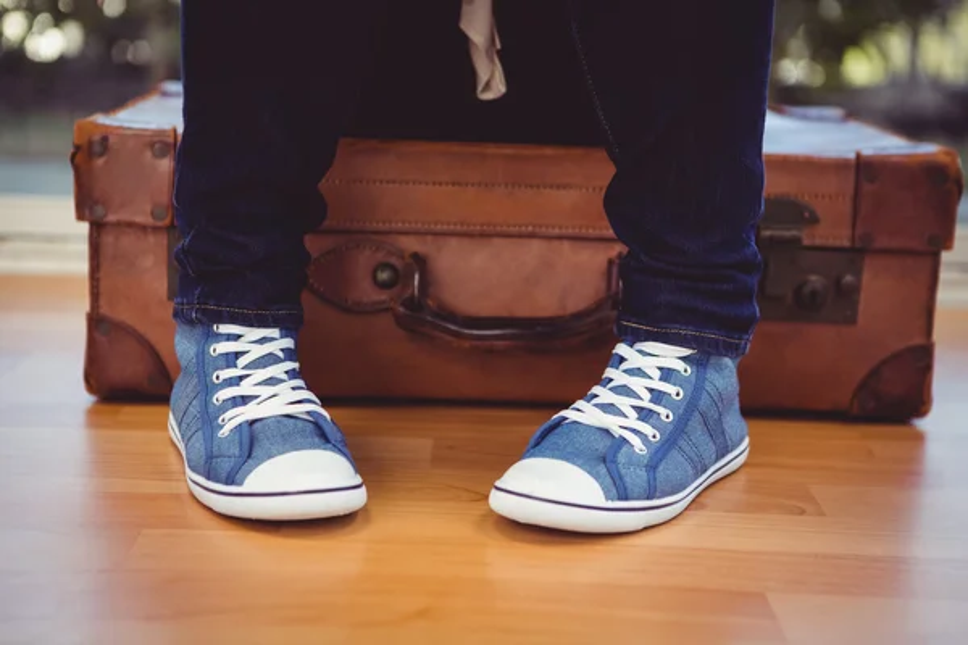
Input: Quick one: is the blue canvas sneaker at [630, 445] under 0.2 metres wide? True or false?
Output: true
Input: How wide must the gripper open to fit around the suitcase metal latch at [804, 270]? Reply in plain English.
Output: A grasp on the suitcase metal latch at [804, 270] requires a jaw opening of about 0.088 metres.
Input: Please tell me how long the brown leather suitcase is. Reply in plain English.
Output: End to end, the brown leather suitcase spans about 0.719 metres.
